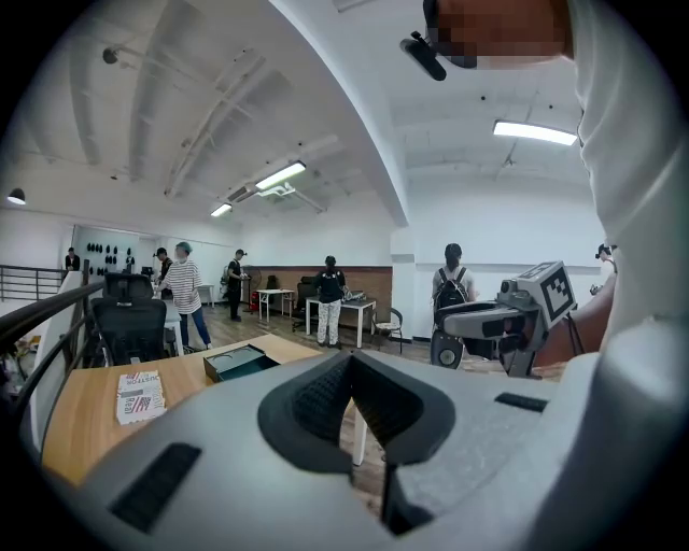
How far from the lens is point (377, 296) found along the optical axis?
10.825 ft

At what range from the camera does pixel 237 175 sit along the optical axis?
3091 millimetres

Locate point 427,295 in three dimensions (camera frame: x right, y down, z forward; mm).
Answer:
(1515, 391, 2773)

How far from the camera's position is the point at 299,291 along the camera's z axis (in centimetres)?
356.6

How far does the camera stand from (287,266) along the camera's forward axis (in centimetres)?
436.7

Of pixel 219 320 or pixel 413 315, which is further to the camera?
pixel 219 320

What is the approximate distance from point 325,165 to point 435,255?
103.74 inches

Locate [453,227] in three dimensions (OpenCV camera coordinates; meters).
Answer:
(1.946, -0.835, 2.542)

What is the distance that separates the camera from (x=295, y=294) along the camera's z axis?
4.231 meters

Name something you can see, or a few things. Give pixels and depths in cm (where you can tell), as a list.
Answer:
- box [239,364]: 54.9 cm
- black office chair [129,322]

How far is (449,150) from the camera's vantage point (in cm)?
201.3

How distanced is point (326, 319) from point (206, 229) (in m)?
5.300

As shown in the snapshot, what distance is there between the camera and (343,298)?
2.853 m

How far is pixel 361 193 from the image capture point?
343.8 centimetres

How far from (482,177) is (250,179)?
4.971 metres

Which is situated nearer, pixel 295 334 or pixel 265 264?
pixel 295 334

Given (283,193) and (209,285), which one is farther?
(209,285)

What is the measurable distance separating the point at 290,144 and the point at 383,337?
3.970 metres
